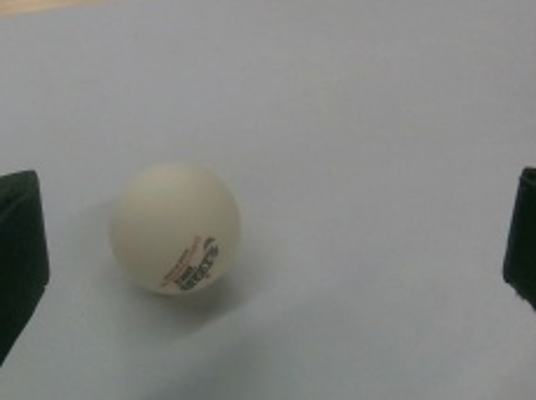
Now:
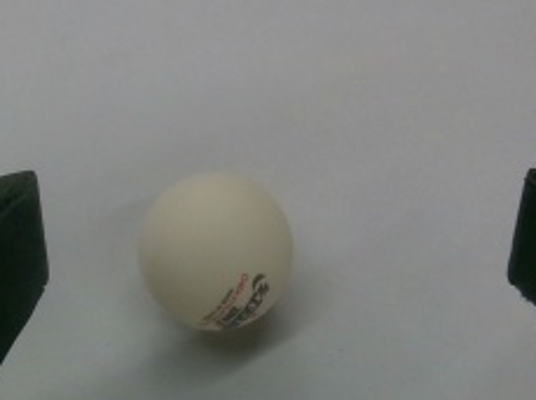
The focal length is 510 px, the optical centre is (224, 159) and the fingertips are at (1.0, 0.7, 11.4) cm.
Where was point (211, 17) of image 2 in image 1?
[177, 50]
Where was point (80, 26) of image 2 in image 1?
[57, 58]
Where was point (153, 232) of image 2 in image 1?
[119, 213]
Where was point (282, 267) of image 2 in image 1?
[231, 237]
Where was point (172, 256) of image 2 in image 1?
[134, 228]
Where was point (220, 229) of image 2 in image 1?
[177, 203]
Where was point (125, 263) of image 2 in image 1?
[100, 247]
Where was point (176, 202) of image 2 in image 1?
[140, 184]
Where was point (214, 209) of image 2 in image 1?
[171, 188]
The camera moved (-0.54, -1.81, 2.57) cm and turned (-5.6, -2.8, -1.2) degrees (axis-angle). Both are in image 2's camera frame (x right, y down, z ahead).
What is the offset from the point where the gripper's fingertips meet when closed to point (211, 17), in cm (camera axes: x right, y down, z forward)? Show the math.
Match in image 1: (177, 50)
Lens distortion: small
Without the rotation = (177, 50) rotated by (5.6, 2.8, 1.2) degrees = (204, -4)
Shift in y = -4 − 17 = -21 px
Pixels from centre = -4 − 159 = -163 px
Depth = (focal length × move down − pixels from centre × move ahead) ÷ shift = (510 × (-1.81) − (-163) × 2.57) ÷ (-21) = (-923.1 − (-418.91)) ÷ (-21) = -504.19 ÷ (-21) = 24.0 cm
Right of the camera = (x − centre x) × depth ÷ focal length = (211 − 224) × 24.0 ÷ 510 = -0.6 cm
Down from the camera = (y − centre y) × depth ÷ focal length = (17 − 159) × 24.0 ÷ 510 = -6.7 cm
Offset = (right, down, depth) − fingertips = (-0.6, -6.7, 24.0) − (1.0, 0.7, 11.4) = (-1.6, -7.4, 12.6) cm
Would the fingertips close on that exact spot? no
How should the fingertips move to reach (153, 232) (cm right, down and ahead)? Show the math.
Match in image 1: (119, 213)
Lens distortion: small
Without the rotation = (119, 213) rotated by (5.6, 2.8, 1.2) degrees = (145, 161)
Shift in y = 161 − 232 = -71 px
Pixels from centre = 161 − 159 = 2 px
Depth = (focal length × move down − pixels from centre × move ahead) ÷ shift = (510 × (-1.81) − 2 × 2.57) ÷ (-71) = (-923.1 − 5.14) ÷ (-71) = -928.24 ÷ (-71) = 13.1 cm
Right of the camera = (x − centre x) × depth ÷ focal length = (153 − 224) × 13.1 ÷ 510 = -1.8 cm
Down from the camera = (y − centre y) × depth ÷ focal length = (232 − 159) × 13.1 ÷ 510 = 1.9 cm
Offset = (right, down, depth) − fingertips = (-1.8, 1.9, 13.1) − (1.0, 0.7, 11.4) = (-2.8, 1.2, 1.7) cm
Would the fingertips close on that exact spot? maybe
